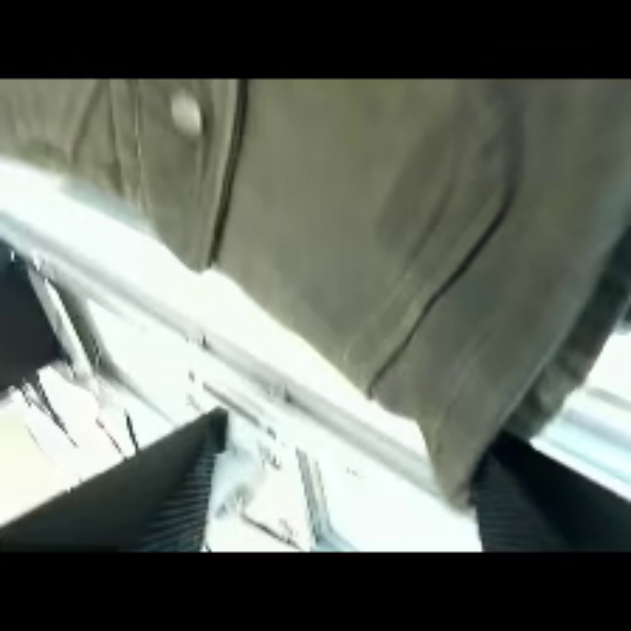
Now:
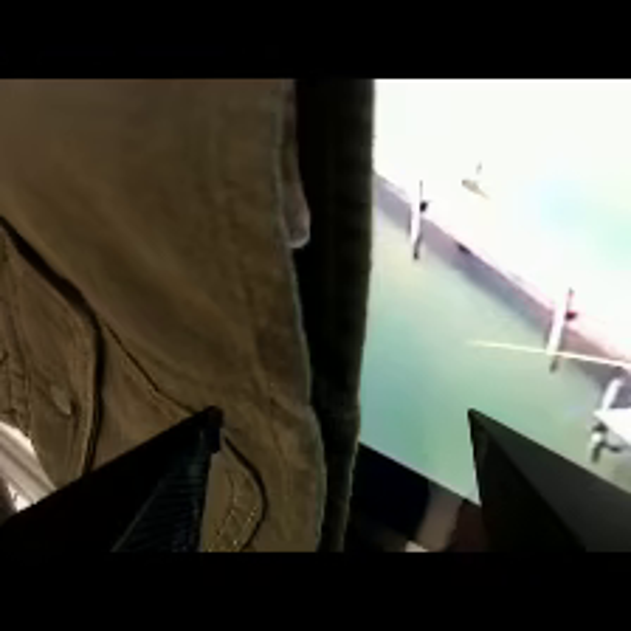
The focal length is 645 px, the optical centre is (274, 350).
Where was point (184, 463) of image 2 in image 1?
on the gripper
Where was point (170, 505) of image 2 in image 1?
on the gripper
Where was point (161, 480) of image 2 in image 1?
on the gripper
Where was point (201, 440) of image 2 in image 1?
on the gripper
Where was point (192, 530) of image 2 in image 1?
on the gripper
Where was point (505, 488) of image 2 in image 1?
on the gripper
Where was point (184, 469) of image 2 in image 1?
on the gripper
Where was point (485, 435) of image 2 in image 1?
on the gripper
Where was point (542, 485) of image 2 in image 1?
on the gripper
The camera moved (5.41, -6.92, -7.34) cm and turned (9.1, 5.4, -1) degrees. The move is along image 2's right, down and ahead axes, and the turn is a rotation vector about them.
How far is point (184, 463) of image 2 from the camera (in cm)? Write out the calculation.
Same point in image 1: it moves with the camera, so can't triangulate
Depth ≈ 13.9 cm
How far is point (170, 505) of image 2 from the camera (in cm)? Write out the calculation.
Same point in image 1: it moves with the camera, so can't triangulate
Depth ≈ 13.3 cm
